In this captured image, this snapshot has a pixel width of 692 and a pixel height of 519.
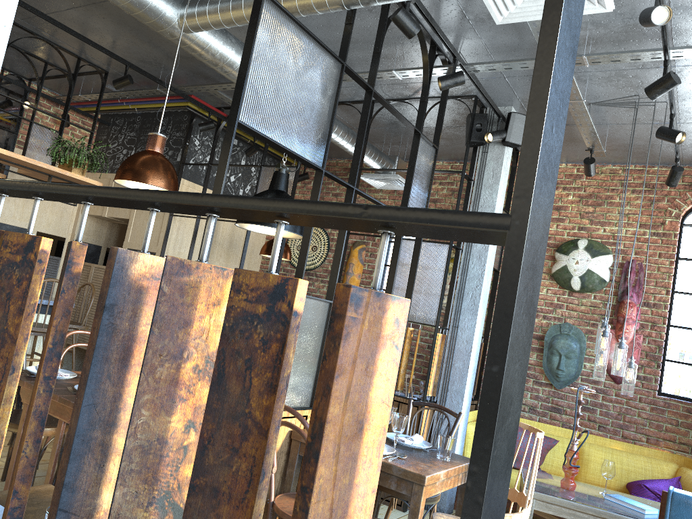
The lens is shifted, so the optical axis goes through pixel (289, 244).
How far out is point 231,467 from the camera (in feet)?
1.40

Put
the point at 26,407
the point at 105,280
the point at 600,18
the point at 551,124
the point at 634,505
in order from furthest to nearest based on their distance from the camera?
the point at 634,505 → the point at 600,18 → the point at 26,407 → the point at 105,280 → the point at 551,124

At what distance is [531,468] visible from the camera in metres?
4.97

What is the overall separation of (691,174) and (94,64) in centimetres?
574

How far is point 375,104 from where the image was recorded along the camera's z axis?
5491mm

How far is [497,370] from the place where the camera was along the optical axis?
12.6 inches

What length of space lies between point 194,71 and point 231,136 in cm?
329

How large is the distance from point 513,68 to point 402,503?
3246mm

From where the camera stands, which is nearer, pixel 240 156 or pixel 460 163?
pixel 460 163

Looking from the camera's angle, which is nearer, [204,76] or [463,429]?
[463,429]

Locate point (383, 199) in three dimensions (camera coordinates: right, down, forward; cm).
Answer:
(113, -54, 715)

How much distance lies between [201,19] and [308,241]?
1.59 metres

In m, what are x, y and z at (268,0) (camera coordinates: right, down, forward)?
(-0.10, -1.09, 2.66)

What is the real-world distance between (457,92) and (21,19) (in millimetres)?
3759

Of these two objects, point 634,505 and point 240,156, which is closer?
point 634,505

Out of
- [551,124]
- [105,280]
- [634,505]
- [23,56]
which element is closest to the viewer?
[551,124]

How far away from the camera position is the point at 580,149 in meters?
5.59

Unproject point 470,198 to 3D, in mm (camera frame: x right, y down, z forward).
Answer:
(1506, -382, 4970)

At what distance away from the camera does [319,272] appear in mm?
7462

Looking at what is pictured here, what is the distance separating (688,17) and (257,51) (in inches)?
96.4

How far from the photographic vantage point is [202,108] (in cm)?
607

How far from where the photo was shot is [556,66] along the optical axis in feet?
1.12

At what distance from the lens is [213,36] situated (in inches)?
157
